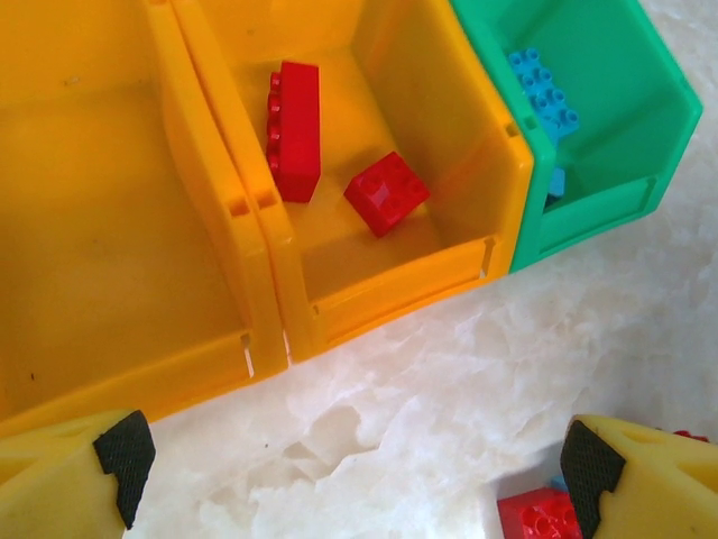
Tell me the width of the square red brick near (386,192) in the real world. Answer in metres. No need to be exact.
approx. 0.04 m

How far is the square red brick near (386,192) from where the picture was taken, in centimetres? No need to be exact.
approx. 23 cm

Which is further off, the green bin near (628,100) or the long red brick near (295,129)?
the green bin

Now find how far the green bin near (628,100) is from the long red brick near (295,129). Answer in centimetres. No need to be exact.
approx. 20 cm

